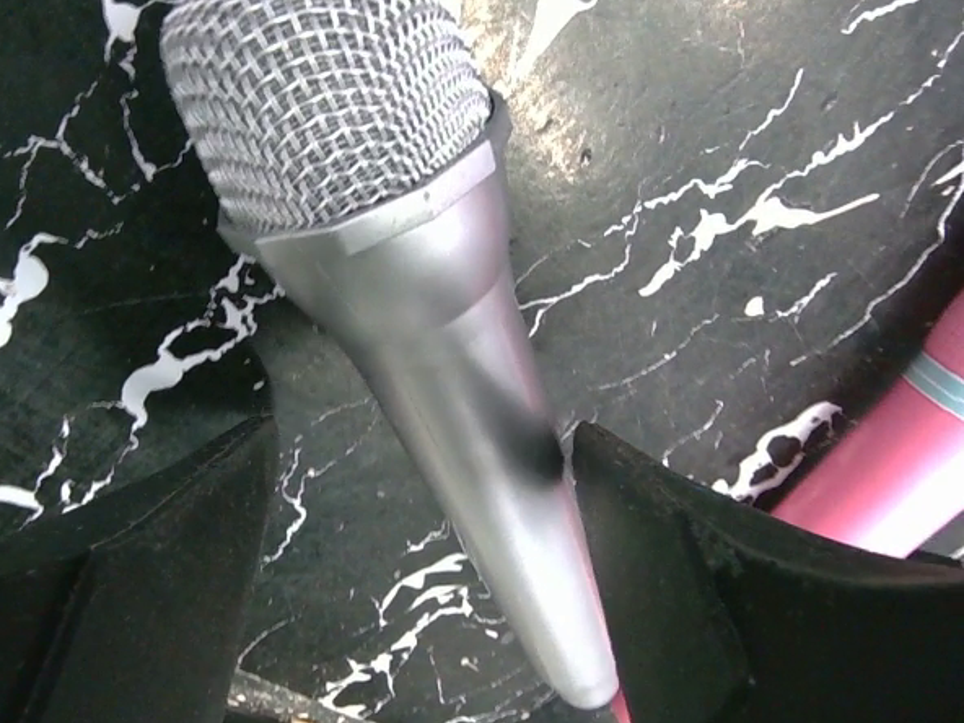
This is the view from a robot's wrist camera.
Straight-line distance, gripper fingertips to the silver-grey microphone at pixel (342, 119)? roughly 8.5cm
